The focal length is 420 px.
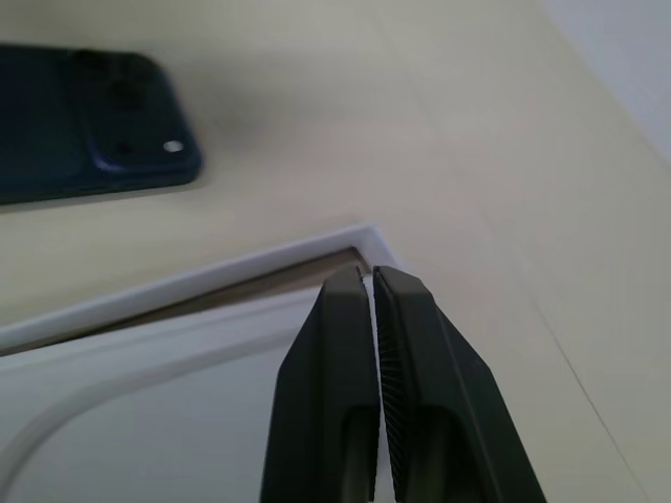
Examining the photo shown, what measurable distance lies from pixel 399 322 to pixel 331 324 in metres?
0.012

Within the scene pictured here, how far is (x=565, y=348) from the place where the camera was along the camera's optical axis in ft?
0.696

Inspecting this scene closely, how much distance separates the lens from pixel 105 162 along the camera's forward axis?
6.57 inches

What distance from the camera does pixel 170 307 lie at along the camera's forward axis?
149 millimetres

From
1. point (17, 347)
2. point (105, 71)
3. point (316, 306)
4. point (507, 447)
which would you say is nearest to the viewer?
point (507, 447)

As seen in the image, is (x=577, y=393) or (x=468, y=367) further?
(x=577, y=393)

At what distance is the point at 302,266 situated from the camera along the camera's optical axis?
0.587ft

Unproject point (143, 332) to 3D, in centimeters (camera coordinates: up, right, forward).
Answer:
(-2.7, -6.1, 13.6)

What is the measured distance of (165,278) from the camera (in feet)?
0.480

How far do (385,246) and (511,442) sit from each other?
0.433 feet

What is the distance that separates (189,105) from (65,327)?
0.405 feet

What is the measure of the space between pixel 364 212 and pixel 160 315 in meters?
0.105

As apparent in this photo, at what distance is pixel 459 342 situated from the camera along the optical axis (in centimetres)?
6.9

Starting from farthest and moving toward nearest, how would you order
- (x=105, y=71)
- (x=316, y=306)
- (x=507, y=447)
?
(x=105, y=71) → (x=316, y=306) → (x=507, y=447)

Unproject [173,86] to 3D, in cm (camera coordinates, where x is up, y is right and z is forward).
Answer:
(8.3, -7.9, 20.7)

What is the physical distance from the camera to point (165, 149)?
0.182 metres

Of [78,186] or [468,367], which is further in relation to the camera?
[78,186]

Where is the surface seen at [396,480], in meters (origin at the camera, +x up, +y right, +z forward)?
(-0.038, 0.011, 0.069)

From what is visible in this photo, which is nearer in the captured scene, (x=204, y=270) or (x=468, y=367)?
(x=468, y=367)

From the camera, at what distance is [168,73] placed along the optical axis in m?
0.210

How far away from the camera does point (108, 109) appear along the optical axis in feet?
0.592

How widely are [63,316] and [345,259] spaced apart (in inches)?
4.28

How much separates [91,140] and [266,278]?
0.302ft
